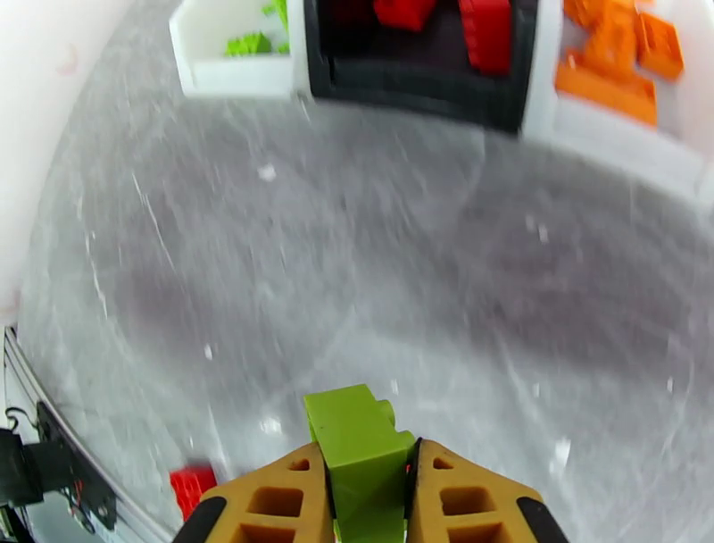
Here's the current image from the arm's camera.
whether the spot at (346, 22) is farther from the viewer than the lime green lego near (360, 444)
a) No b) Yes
b
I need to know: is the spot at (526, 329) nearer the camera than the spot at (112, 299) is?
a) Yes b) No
a
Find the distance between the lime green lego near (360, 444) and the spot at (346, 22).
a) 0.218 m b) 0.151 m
a
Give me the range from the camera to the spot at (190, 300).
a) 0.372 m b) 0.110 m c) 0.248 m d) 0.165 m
c
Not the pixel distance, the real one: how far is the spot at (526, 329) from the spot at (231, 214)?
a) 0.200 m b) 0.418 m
a
